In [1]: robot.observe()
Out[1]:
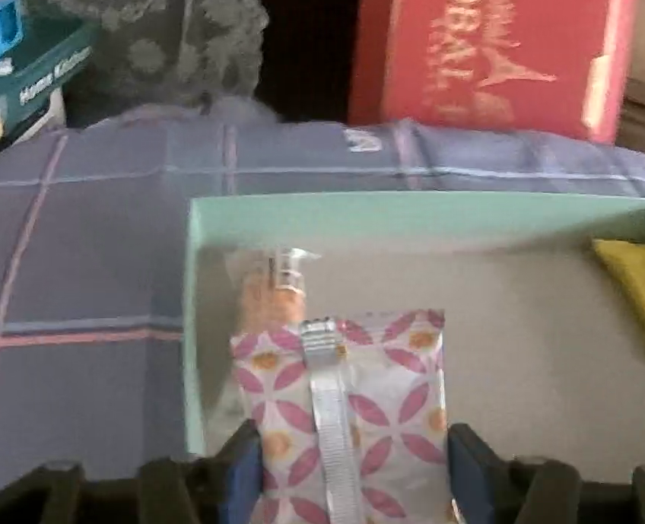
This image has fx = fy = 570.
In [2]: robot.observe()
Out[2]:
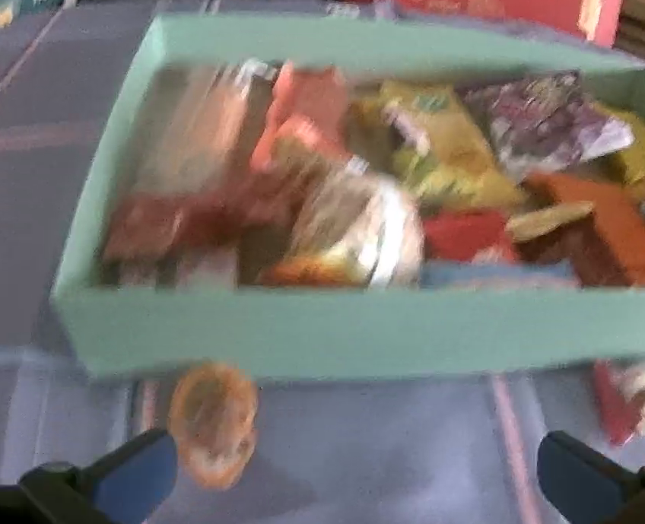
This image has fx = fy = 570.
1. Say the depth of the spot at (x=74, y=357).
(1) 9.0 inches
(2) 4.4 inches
(1)
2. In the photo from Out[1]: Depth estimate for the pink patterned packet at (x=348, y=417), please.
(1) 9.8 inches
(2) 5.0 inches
(2)
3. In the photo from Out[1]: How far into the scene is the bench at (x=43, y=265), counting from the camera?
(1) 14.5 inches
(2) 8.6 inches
(1)
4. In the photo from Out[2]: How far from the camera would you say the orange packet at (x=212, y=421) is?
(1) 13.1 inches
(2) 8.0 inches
(2)
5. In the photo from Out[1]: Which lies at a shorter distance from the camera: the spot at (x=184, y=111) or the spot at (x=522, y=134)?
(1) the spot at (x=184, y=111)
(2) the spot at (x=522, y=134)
(2)
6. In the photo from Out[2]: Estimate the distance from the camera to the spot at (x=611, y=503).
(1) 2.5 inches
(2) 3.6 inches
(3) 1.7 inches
(2)
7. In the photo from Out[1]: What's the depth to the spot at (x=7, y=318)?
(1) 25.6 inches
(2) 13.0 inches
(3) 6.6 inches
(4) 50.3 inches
(2)
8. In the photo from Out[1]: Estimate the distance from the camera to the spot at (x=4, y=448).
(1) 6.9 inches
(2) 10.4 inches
(2)
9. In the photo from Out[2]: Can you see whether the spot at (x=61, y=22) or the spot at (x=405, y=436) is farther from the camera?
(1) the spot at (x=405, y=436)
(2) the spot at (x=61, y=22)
(2)
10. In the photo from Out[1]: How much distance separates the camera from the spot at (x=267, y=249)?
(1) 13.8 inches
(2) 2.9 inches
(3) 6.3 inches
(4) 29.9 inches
(1)
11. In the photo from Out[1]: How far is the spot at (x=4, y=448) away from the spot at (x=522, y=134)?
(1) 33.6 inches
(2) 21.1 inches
(2)
